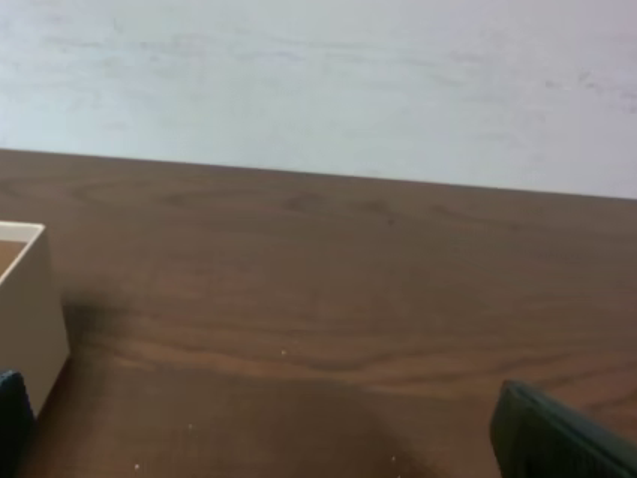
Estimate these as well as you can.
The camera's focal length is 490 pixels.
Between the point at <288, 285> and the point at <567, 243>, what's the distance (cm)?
~30.4 cm.
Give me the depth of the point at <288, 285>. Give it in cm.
~41.4 cm.
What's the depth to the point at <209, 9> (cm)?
~50.4 cm.
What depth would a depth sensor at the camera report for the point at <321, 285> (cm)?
~42.0 cm.
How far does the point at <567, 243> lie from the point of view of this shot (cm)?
~53.3 cm.
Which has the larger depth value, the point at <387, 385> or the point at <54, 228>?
The point at <54, 228>.
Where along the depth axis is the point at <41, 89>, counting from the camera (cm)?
~53.8 cm.
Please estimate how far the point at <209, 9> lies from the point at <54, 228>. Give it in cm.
~27.9 cm.
